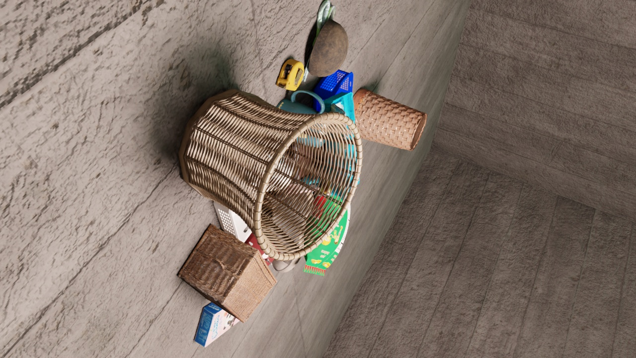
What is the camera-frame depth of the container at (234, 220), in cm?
88.0
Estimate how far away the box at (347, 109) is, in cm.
100.2
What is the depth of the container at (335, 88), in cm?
109.1
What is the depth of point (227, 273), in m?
0.84
